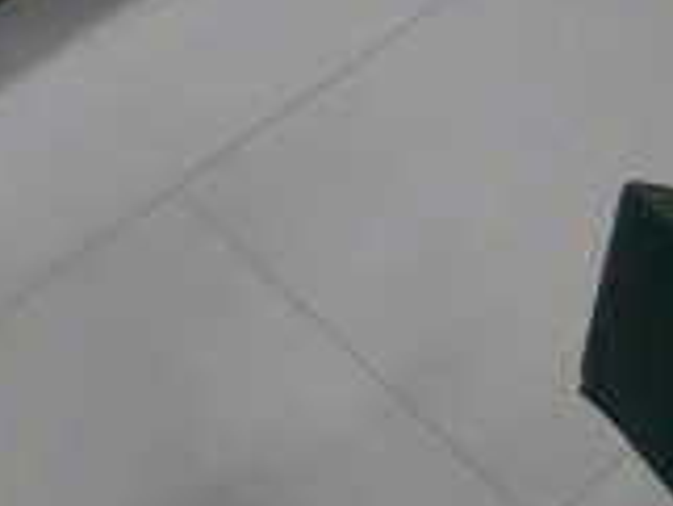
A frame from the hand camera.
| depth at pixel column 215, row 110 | 19 centimetres |
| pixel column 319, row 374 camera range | 16 centimetres |
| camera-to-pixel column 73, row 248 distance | 17 centimetres |
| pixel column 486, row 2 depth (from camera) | 21 centimetres |
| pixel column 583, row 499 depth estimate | 15 centimetres |
